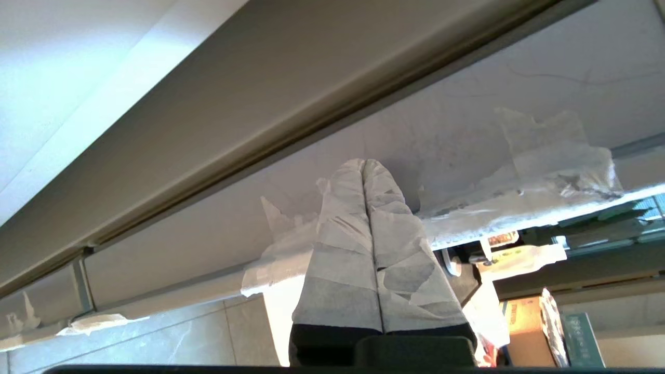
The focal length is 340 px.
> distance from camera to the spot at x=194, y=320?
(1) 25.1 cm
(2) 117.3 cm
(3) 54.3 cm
2
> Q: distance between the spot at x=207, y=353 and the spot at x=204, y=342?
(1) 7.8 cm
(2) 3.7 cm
2
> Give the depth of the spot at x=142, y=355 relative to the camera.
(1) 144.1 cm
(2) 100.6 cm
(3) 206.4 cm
2
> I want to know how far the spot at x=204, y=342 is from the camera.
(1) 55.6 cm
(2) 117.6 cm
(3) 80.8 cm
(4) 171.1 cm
2
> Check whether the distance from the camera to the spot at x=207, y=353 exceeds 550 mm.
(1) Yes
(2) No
1
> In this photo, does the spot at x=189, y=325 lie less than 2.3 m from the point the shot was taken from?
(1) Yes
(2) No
1
